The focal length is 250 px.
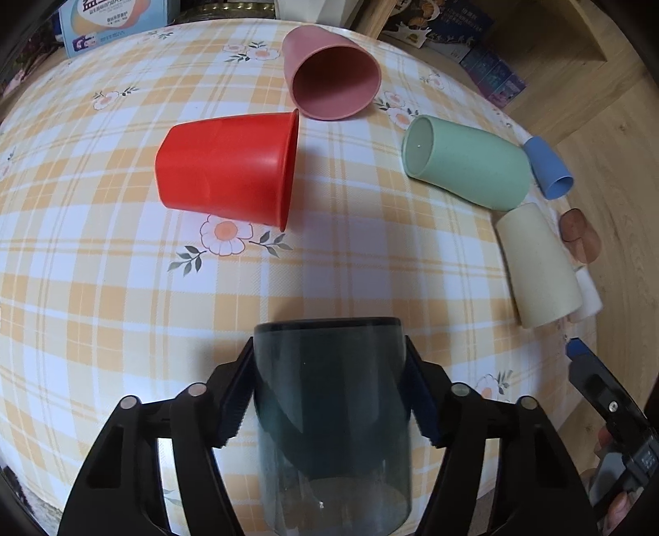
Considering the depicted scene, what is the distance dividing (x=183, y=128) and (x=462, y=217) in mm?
221

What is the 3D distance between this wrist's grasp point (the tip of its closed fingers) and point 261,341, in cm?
4.9

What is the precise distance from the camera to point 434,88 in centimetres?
27.7

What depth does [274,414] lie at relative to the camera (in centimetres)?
7.9

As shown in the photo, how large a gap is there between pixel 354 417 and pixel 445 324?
0.387 ft

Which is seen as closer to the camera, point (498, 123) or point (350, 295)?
point (350, 295)

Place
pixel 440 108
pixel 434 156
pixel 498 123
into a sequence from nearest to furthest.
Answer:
pixel 434 156, pixel 440 108, pixel 498 123

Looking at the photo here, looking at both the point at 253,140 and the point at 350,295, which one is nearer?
the point at 253,140

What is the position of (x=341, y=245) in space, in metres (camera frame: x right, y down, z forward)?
(0.009, -0.017, 0.156)

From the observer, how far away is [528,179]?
0.16 metres

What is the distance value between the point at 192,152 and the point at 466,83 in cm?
64.6

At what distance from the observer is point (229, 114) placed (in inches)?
6.31

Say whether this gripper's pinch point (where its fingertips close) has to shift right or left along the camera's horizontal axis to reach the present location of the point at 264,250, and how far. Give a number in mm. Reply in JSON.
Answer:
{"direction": "left", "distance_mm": 36}

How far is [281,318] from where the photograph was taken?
134mm

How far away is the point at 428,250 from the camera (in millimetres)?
177

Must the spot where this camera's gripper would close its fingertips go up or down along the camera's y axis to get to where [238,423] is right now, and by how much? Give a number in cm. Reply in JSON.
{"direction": "down", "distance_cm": 2.1}

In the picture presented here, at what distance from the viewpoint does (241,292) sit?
0.13 meters

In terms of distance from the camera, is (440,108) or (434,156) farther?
(440,108)

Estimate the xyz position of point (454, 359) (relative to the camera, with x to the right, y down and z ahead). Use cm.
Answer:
(9.1, 6.2, 16.0)

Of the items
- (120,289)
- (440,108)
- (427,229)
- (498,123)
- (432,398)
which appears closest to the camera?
(432,398)

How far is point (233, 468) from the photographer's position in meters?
0.10

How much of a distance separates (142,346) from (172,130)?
0.11 m

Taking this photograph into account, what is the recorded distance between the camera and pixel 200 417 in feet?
0.21

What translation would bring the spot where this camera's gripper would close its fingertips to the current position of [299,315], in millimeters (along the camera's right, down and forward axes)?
(-15, -12, 7)

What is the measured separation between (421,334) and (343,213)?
9.5cm

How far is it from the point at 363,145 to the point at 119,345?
222 mm

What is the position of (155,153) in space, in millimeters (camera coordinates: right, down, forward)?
(-122, -85, 135)
